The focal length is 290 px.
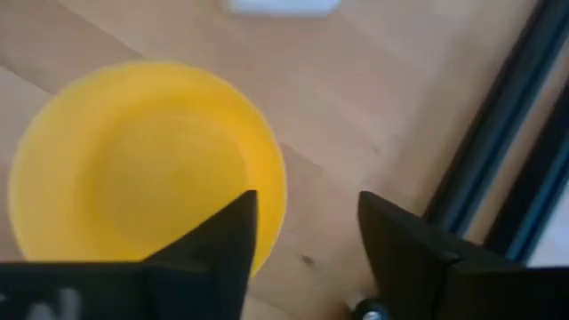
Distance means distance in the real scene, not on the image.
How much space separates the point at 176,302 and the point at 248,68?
0.511ft

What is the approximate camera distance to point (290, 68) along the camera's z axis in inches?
7.06

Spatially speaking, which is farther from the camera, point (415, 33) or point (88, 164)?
point (415, 33)

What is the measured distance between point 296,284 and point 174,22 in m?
0.174

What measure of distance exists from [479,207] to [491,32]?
0.123 m

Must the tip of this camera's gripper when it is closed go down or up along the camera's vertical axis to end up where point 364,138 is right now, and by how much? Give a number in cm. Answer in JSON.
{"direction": "up", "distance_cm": 3.3}

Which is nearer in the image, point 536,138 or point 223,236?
point 223,236

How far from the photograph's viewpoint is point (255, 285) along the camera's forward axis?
174 millimetres

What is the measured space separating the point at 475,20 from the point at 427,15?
37 mm

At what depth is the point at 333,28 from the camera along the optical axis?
0.603 feet

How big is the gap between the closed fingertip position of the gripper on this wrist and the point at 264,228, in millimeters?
29

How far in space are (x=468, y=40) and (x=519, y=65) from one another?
0.040 m

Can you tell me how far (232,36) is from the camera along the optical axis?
0.572 ft

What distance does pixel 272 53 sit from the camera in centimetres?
17.8

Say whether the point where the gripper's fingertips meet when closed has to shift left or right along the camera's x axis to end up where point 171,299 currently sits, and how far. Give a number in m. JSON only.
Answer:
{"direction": "left", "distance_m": 0.025}

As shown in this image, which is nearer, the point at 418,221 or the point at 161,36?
the point at 418,221

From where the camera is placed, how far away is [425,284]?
0.215 feet

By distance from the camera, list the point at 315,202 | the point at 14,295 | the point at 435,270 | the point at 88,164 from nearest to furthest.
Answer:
the point at 14,295
the point at 435,270
the point at 88,164
the point at 315,202

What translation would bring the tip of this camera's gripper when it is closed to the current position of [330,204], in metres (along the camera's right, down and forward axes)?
(0.019, 0.009, 0.073)

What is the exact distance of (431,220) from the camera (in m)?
0.190

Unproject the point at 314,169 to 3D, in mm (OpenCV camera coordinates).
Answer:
(20, 5, 181)

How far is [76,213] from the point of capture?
125mm

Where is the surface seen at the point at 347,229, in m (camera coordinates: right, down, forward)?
(0.041, 0.044, 0.183)

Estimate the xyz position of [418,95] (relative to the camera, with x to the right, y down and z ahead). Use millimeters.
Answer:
(91, -44, 192)

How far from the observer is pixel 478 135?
197 millimetres

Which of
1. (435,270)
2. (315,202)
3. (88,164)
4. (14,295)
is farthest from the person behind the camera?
(315,202)

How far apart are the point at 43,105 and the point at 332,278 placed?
7.70 inches
